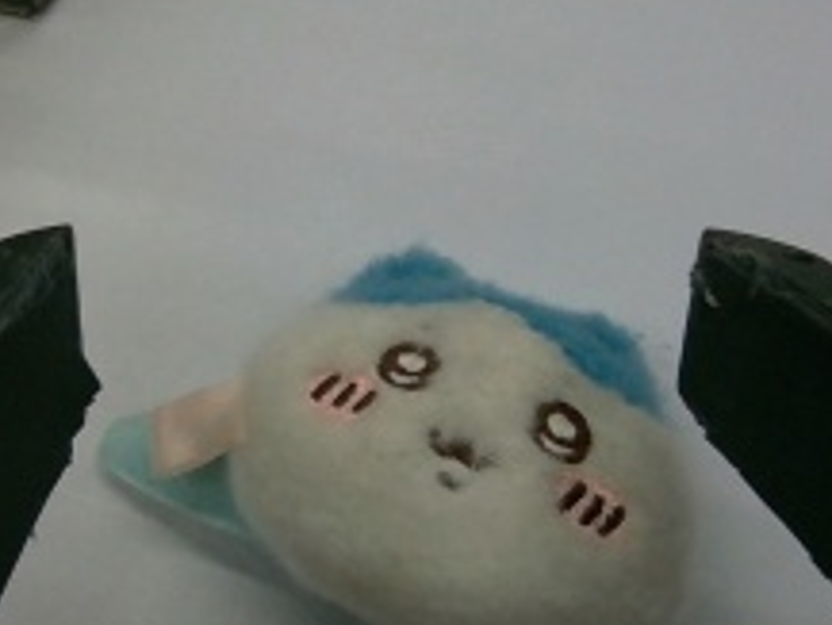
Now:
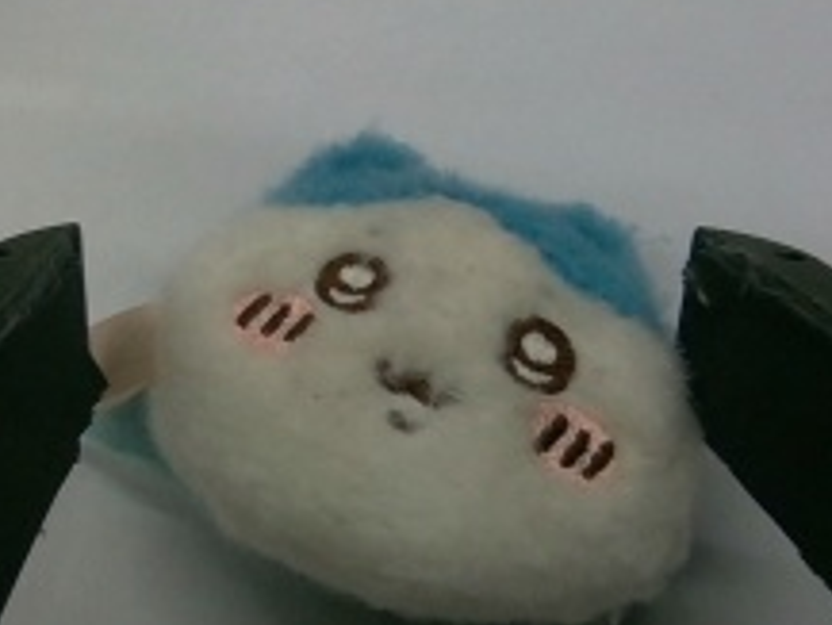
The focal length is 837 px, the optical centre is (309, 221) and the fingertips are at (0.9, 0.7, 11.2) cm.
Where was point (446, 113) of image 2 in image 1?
[483, 240]
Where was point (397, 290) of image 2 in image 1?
[445, 374]
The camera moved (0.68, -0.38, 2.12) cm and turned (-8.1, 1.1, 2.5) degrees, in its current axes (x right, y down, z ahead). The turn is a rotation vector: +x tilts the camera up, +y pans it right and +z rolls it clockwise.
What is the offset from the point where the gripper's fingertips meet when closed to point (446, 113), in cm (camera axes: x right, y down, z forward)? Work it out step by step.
Same point in image 1: (483, 240)
Lens distortion: small, but the point shifts too little to triangulate reliably
Depth ≈ 14.1 cm
Right of the camera = (x − centre x) × depth ÷ focal length = (446 − 309) × 14.1 ÷ 837 = 2.3 cm
Down from the camera = (y − centre y) × depth ÷ focal length = (113 − 221) × 14.1 ÷ 837 = -1.8 cm
Offset = (right, down, depth) − fingertips = (2.3, -1.8, 14.1) − (0.9, 0.7, 11.2) = (1.4, -2.5, 2.9) cm
Would the fingertips close on that exact spot? no
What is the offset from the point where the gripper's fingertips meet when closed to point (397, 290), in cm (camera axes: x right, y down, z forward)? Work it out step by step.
Same point in image 1: (445, 374)
Lens distortion: small
With the camera's turn undone = (445, 374) rotated by (8.1, -1.1, -2.5) degrees = (430, 248)
Parallax in y = 248 − 290 = -42 px
Pixels from centre = 248 − 221 = 27 px
Depth = (focal length × move down − pixels from centre × move ahead) ÷ parallax = (837 × (-0.38) − 27 × 2.12) ÷ (-42) = (-318.06 − 57.24) ÷ (-42) = -375.3 ÷ (-42) = 8.9 cm
Right of the camera = (x − centre x) × depth ÷ focal length = (397 − 309) × 8.9 ÷ 837 = 0.9 cm
Down from the camera = (y − centre y) × depth ÷ focal length = (290 − 221) × 8.9 ÷ 837 = 0.7 cm
Offset = (right, down, depth) − fingertips = (0.9, 0.7, 8.9) − (0.9, 0.7, 11.2) = (0.0, 0.0, -2.3) cm
Would the fingertips close on that exact spot? yes
